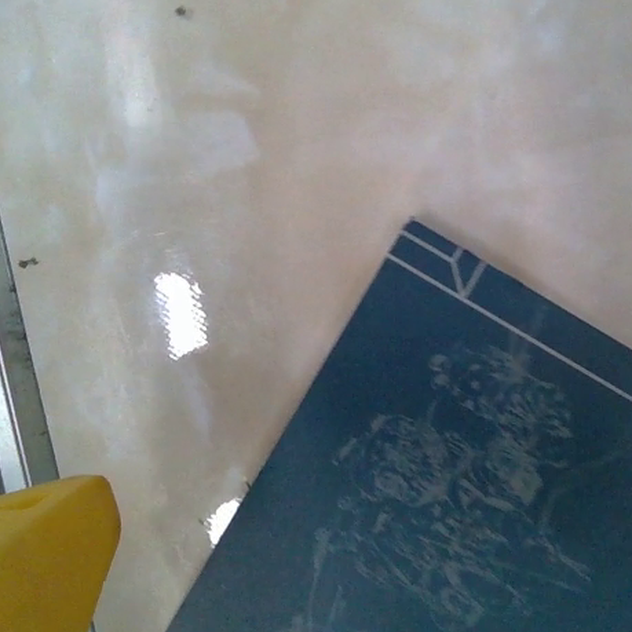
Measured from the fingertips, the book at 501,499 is 34 mm away.
